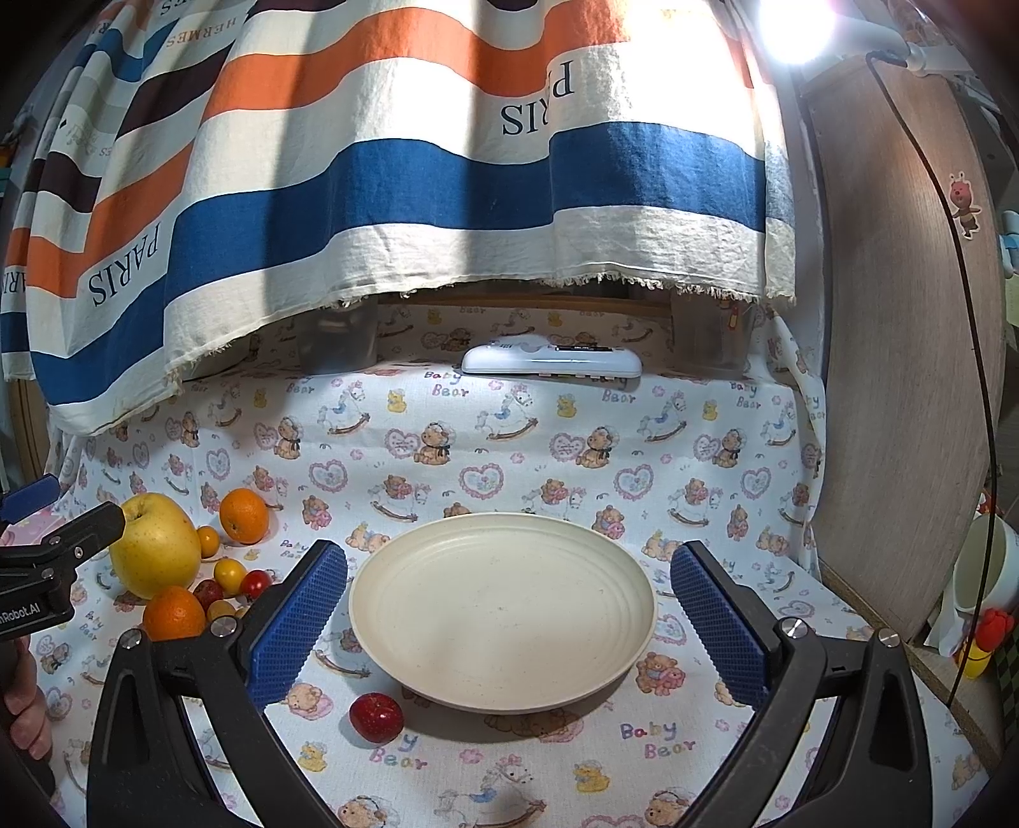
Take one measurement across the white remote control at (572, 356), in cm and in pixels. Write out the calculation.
True size ≈ 13.7 cm
Edges: (465, 353), (639, 358)
Size in the image = √((639 − 465)² + (358 − 353)²) = 174 px
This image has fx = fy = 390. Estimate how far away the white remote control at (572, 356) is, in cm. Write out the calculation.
Distance from the camera = focal length × true size ÷ size in the image = 390 × 13.7 ÷ 174 = 30.7 cm
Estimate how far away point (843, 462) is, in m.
0.26
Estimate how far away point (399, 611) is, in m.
0.23
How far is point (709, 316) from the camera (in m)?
0.31
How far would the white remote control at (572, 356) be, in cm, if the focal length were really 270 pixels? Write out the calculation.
Distance from the camera = focal length × true size ÷ size in the image = 270 × 13.7 ÷ 174 = 21.3 cm
